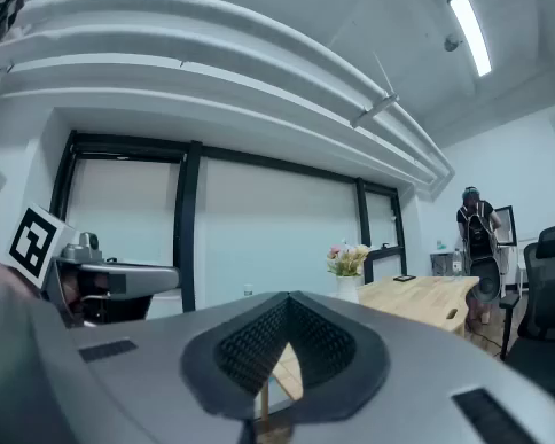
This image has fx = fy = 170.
Q1. Report the depth value at the flowers @ (348, 259).
A1. 57.8 centimetres

Q2. Report the depth value at the point at (296, 242).
A2. 145.9 centimetres

Q3. Report the depth value at the point at (179, 250).
A3. 98.5 centimetres

Q4. Report the depth value at the point at (173, 121).
A4. 85.1 centimetres

Q5. Report the depth value at the point at (345, 72).
A5. 73.2 centimetres

Q6. Report the depth value at the point at (351, 187).
A6. 188.3 centimetres

Q7. At what distance from the camera does the point at (139, 126) appear?
A7. 84.3 centimetres

Q8. What depth does the camera see the point at (185, 158) at?
A8. 106.2 centimetres

